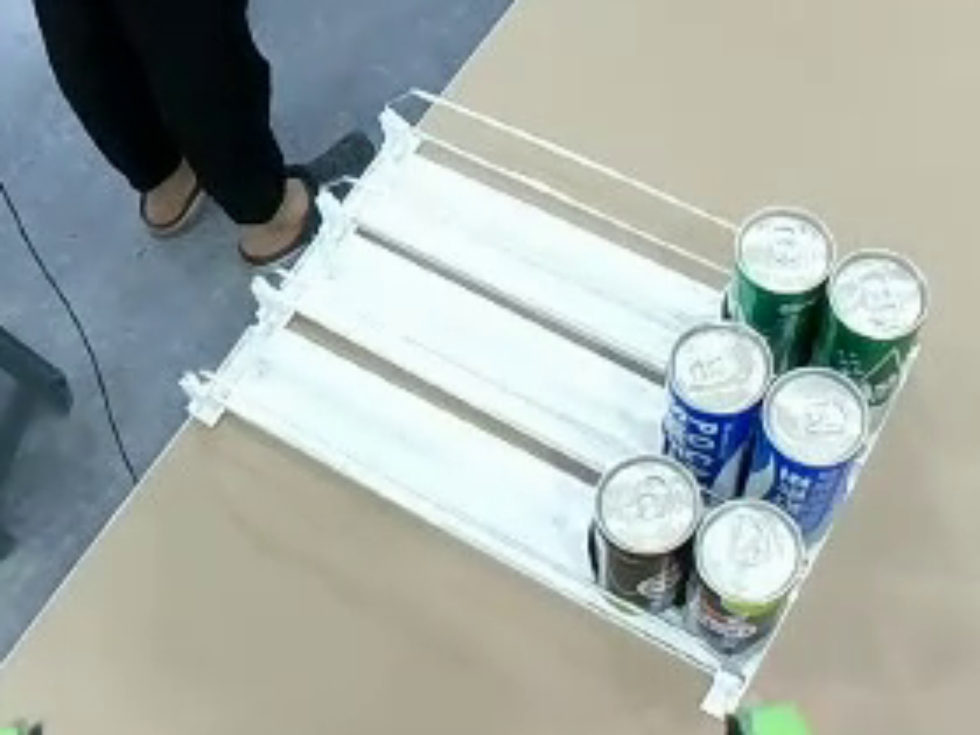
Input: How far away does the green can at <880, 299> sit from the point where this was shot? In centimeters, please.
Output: 59.9
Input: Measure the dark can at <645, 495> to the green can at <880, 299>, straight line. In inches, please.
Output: 6.1
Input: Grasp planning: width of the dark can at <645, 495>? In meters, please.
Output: 0.047
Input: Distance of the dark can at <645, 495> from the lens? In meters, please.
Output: 0.593
